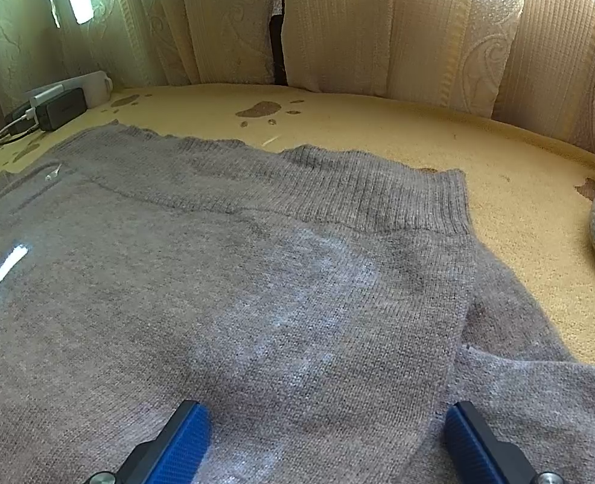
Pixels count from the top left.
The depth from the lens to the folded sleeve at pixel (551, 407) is 8.8 cm.
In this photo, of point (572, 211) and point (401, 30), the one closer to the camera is point (572, 211).
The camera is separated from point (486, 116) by 28.9 cm.
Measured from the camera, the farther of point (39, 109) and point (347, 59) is point (39, 109).
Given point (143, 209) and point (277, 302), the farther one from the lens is point (143, 209).
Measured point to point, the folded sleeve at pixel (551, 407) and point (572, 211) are 17.0 cm apart.
